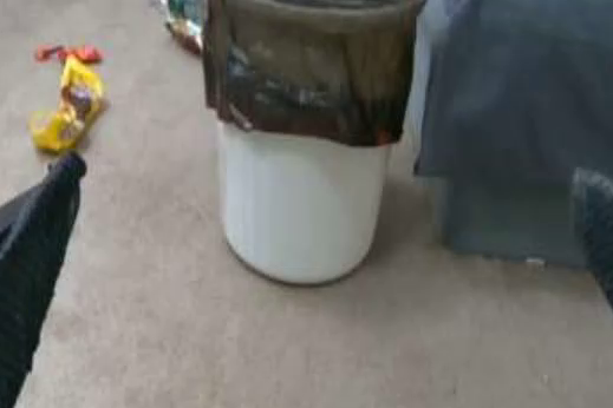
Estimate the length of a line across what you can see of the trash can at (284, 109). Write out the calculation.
Real size ≈ 20.3 cm
Endpoints: (213, 109), (404, 109)
Size in the image = 404 - 213 = 191 px
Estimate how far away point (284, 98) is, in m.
0.569
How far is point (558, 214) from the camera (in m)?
0.718
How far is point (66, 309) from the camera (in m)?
0.609
